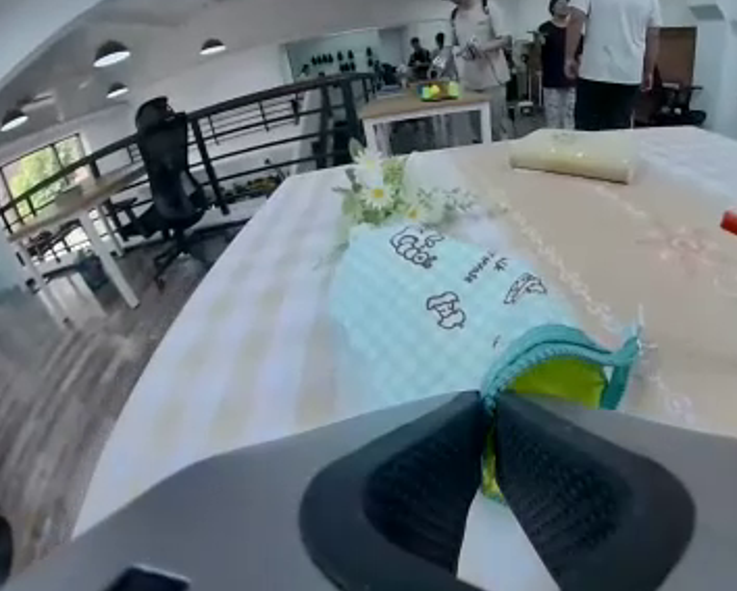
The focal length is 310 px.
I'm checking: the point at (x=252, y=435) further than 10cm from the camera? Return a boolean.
True
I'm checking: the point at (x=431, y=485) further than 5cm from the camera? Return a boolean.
True
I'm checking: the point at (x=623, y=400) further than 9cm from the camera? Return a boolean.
True
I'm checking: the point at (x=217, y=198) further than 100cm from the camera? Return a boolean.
True
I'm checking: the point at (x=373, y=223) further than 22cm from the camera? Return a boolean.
True
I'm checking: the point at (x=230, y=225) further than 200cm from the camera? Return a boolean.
True
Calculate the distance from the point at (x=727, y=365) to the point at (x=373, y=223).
Roughly 37.4cm
